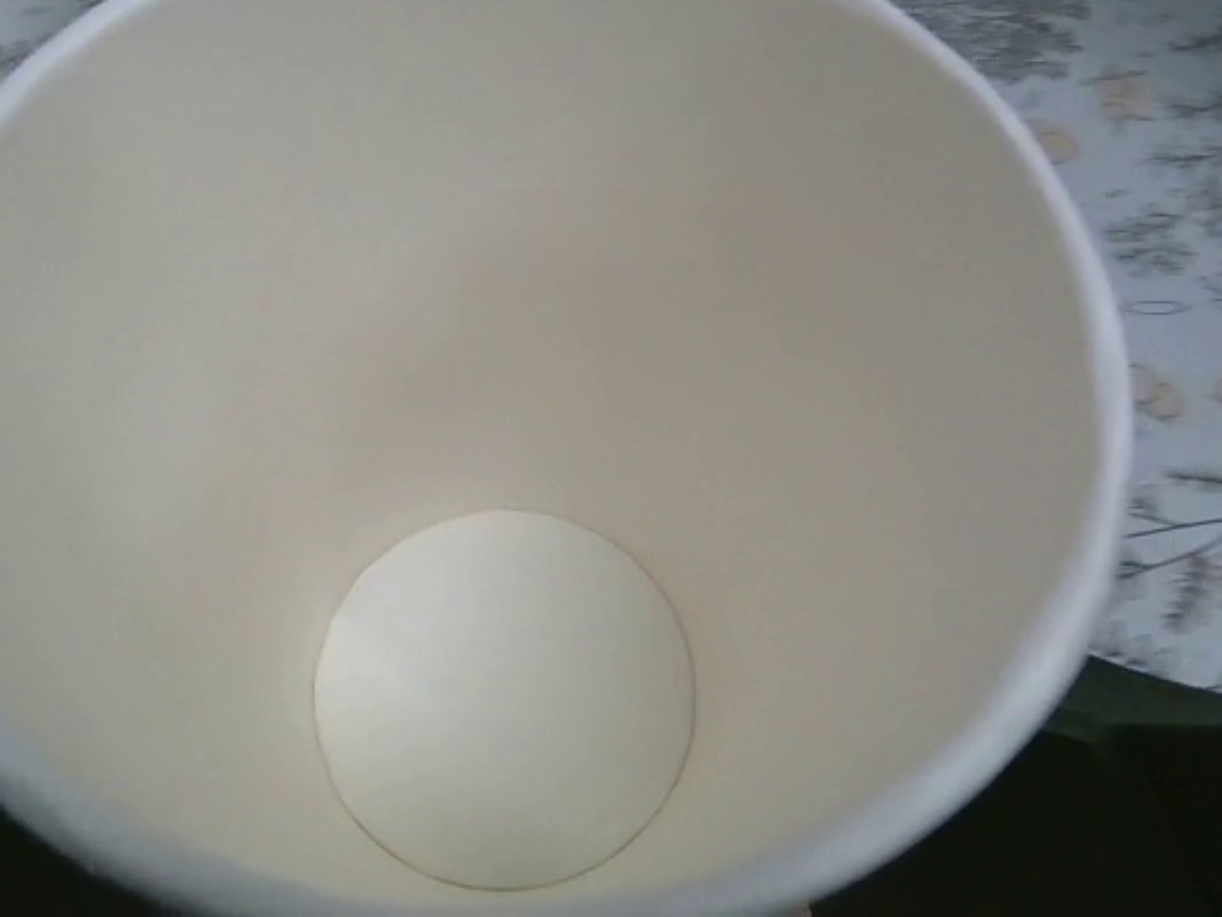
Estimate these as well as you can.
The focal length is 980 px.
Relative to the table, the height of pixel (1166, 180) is zero inches.
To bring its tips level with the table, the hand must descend one inch.
